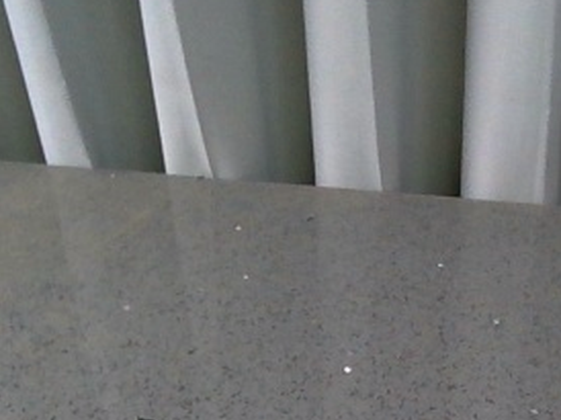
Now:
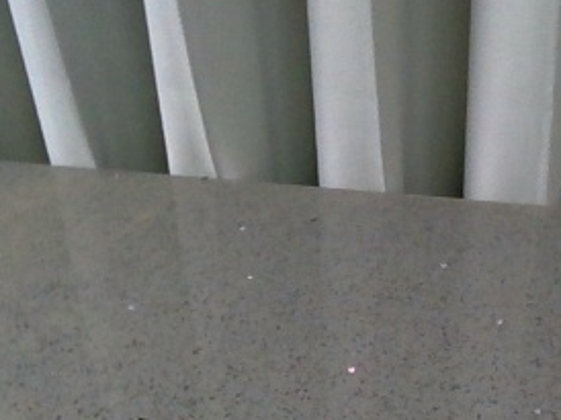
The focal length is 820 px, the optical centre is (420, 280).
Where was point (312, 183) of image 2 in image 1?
[309, 182]
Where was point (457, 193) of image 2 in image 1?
[454, 192]
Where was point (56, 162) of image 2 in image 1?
[52, 162]
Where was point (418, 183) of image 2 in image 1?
[415, 182]
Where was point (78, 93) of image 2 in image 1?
[74, 92]
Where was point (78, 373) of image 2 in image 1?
[74, 374]
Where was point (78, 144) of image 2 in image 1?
[75, 144]
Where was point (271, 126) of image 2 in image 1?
[267, 124]
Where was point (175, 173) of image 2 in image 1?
[171, 172]
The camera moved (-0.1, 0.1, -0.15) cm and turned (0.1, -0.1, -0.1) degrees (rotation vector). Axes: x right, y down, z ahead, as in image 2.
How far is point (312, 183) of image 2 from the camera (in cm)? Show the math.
Same point in image 1: (309, 182)
Lens distortion: small
Without the rotation = (309, 182) rotated by (-0.1, 0.1, 0.1) degrees = (311, 183)
Shift in x = 311 − 312 = -1 px, too small to triangulate
Depth ≈ 74.8 cm
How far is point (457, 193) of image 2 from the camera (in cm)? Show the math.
Same point in image 1: (454, 192)
Lens distortion: small
Without the rotation = (454, 192) rotated by (-0.1, 0.1, 0.1) degrees = (456, 194)
Shift in x = 456 − 457 = -1 px, too small to triangulate
Depth ≈ 73.6 cm
